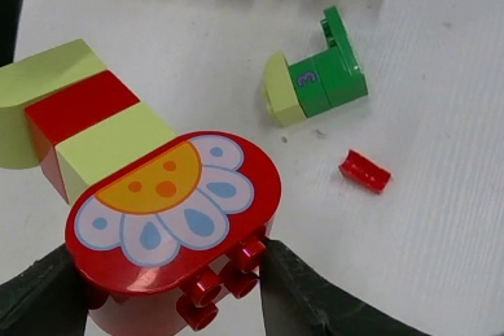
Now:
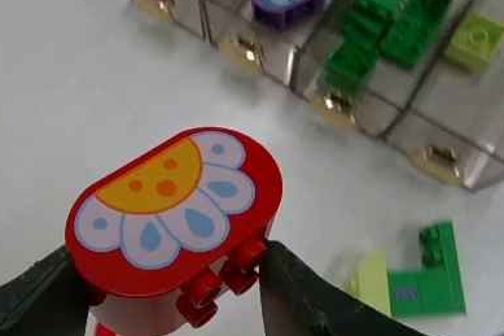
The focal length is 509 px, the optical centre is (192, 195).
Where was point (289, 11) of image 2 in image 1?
out of view
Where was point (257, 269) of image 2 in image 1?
on the gripper
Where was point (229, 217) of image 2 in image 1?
moved
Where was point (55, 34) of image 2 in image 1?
[26, 6]
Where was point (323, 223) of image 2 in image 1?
[244, 61]
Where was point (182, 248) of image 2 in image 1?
moved
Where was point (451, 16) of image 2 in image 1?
out of view
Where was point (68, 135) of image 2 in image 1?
hidden
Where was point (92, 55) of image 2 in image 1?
[53, 9]
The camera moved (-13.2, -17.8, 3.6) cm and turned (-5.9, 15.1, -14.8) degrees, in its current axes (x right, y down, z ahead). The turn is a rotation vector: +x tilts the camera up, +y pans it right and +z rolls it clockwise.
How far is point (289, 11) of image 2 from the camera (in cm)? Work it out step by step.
Match in image 1: out of view, so can't triangulate
Depth by eye ≈ 39.1 cm
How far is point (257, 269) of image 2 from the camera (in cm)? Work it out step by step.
Match in image 1: it moves with the camera, so can't triangulate
Depth by eye ≈ 13.8 cm
